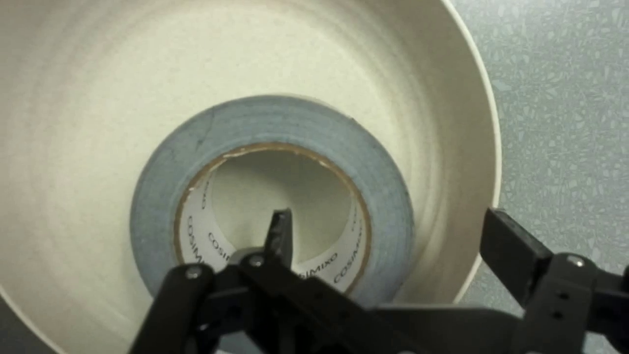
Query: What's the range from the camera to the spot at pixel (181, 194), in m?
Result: About 0.157 metres
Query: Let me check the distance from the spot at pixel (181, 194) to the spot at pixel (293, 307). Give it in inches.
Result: About 3.6 inches
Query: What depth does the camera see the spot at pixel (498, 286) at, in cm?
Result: About 22.0 centimetres
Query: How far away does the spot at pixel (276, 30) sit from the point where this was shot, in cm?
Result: About 18.3 centimetres
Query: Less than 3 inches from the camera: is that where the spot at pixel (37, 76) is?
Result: No
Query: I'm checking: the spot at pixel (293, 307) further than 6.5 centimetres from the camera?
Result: Yes
